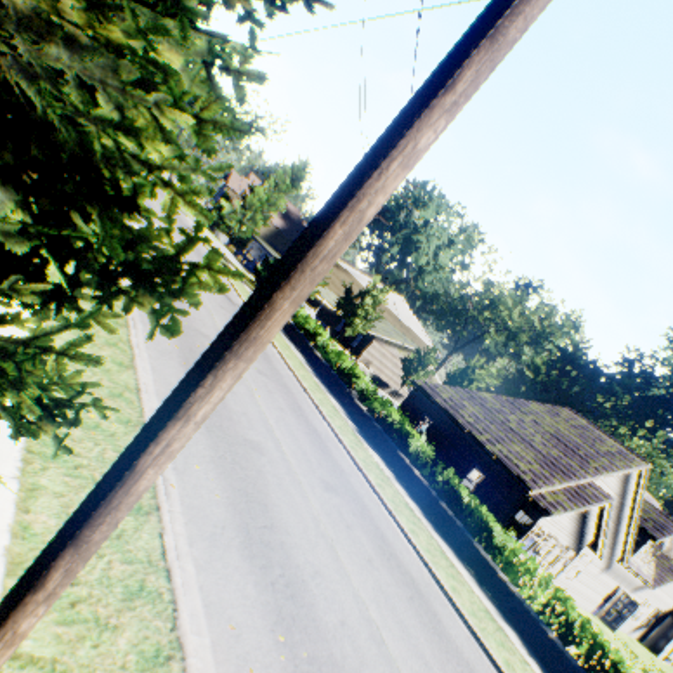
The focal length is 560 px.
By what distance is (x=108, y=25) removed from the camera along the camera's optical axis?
386 cm

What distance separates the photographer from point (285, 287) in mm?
2762

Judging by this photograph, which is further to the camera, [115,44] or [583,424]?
[583,424]

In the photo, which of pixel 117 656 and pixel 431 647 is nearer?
pixel 117 656

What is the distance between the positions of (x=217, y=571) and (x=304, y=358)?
84.8ft

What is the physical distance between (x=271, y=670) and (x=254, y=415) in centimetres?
1009

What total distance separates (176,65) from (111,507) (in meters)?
3.30

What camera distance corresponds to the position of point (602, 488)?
23.5 meters

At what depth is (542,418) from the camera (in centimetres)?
2697

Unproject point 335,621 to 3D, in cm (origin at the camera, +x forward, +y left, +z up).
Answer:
(910, 2, -496)

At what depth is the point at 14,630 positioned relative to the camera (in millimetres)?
2899

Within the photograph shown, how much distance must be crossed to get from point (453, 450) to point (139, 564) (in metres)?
20.6

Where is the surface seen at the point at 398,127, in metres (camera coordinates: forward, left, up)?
(2.72, -0.31, 0.94)

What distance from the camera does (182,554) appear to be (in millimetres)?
8125

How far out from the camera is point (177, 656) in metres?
6.06

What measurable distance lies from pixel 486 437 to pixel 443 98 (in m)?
23.9

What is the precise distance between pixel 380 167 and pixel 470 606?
14.8 metres

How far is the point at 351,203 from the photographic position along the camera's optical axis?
8.96 feet

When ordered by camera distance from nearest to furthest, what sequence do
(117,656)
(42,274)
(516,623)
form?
(42,274), (117,656), (516,623)

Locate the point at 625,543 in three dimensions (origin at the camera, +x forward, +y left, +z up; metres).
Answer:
(25.83, -14.98, -10.72)

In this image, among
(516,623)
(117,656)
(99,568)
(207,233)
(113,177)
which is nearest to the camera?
(113,177)

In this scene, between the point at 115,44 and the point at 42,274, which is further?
the point at 42,274

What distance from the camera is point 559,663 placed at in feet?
45.9
